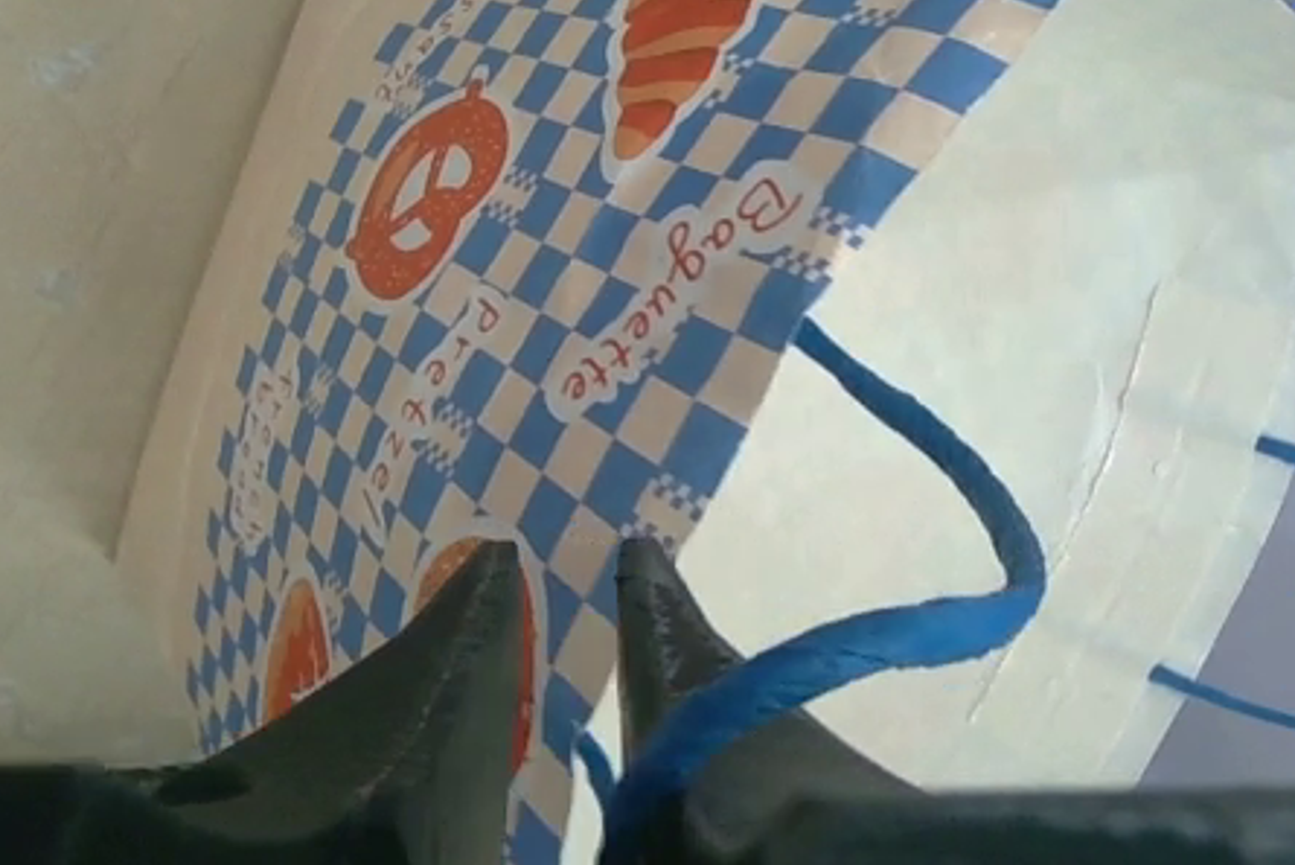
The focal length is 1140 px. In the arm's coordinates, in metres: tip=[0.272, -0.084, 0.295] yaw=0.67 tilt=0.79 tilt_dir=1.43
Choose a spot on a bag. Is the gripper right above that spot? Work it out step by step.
Bag: at (632, 97)
Where the gripper would land: (82, 221)
Gap right in the picture ≈ 0.047 m
Gap up in the picture ≈ 0.052 m
Picture right, in the arm's axes = (cos(yaw), sin(yaw)) = (cos(0.67), sin(0.67)) = (0.784, 0.621)
Picture up, in the arm's axes = (-sin(yaw), cos(yaw)) = (-0.621, 0.784)
Move = gap right × picture right + gap up × picture up = 0.047 × (0.784, 0.621) + 0.052 × (-0.621, 0.784) = (0.005, 0.070) m
Target = tip + move = (0.272, -0.084) + (0.005, 0.070) = (0.277, -0.014) m
Length of the move = √(0.005² + 0.070²) = 0.070 m
Lined up (within 0.02 m)? 0.070 ≥ 0.02, so no
